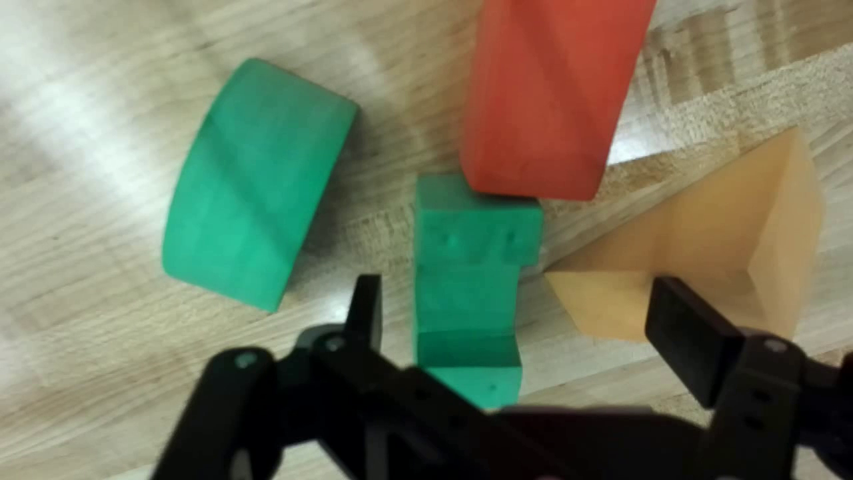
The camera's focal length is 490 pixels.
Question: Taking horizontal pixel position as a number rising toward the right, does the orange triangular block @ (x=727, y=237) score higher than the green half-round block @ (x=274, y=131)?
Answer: yes

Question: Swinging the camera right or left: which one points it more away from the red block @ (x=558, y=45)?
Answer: left

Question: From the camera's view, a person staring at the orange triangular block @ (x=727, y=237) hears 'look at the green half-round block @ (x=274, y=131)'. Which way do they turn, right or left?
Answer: left

